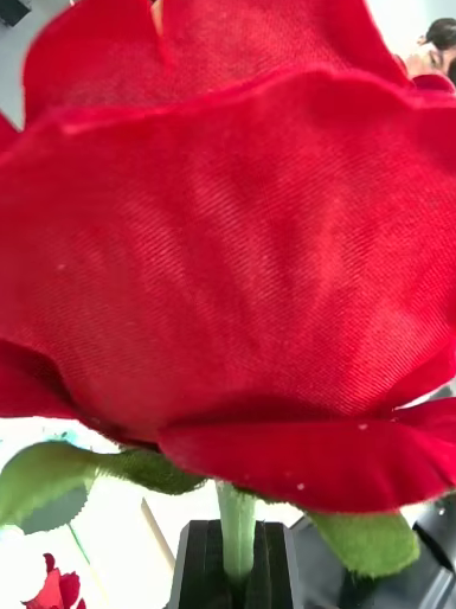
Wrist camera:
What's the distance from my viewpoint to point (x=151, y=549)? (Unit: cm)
53.0
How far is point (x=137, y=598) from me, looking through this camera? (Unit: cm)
47.6
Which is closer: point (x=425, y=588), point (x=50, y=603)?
point (x=425, y=588)
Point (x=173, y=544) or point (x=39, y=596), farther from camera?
point (x=173, y=544)
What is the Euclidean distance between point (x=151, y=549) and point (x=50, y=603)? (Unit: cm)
21.5
